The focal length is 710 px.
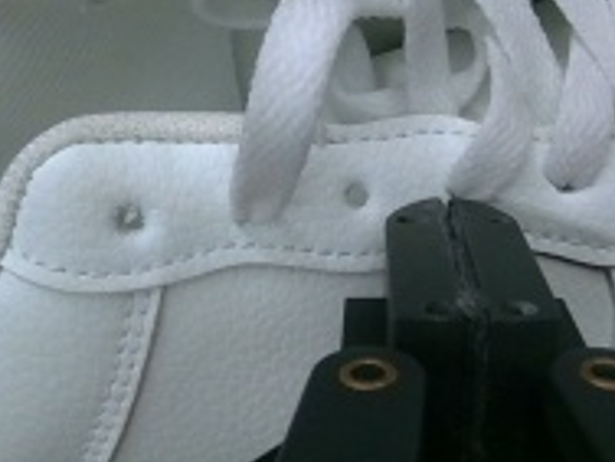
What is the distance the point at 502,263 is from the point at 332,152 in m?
0.035

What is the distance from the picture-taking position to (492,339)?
7.4 centimetres

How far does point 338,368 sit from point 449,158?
49 mm

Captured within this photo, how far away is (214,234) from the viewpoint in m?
0.107

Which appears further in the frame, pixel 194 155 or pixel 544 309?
pixel 194 155

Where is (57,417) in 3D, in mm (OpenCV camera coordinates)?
(-35, 27, 106)

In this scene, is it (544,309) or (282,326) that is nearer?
(544,309)

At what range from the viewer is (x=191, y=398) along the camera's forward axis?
10.7 cm

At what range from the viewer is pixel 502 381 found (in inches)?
2.91

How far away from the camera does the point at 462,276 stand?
8.4 cm

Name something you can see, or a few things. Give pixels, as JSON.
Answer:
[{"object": "laces", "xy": [417, 27]}]

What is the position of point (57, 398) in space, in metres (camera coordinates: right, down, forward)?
(-0.035, 0.024, 0.106)

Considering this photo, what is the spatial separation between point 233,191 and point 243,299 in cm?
1.6

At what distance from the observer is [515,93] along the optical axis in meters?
0.112

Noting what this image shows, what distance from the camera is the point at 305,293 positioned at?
0.348 feet

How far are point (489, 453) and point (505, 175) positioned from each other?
4.7 centimetres

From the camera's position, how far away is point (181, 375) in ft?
0.350
